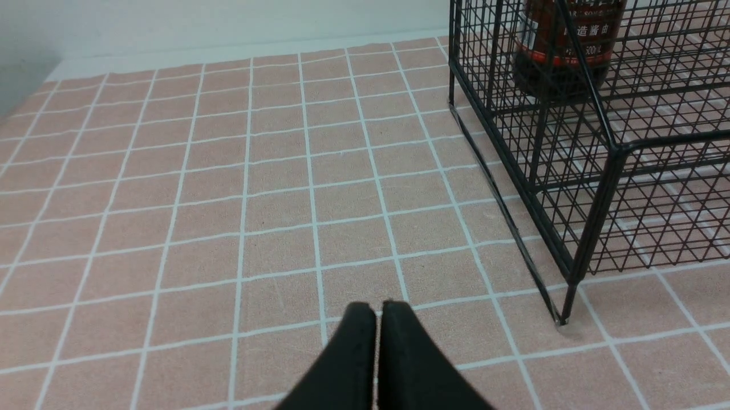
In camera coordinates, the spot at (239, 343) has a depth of 0.29 meters.
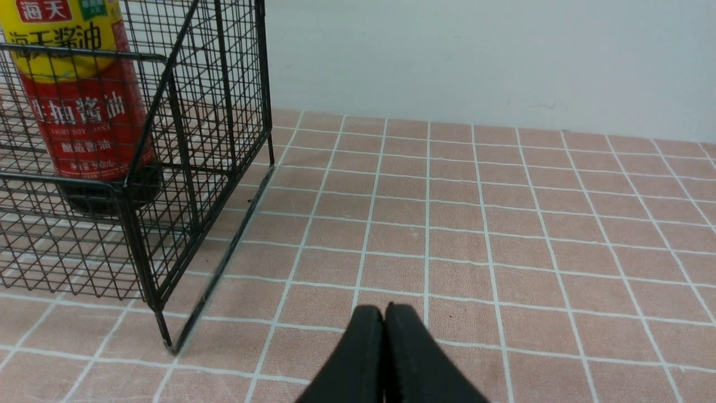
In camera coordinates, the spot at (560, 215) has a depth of 0.46 meters.
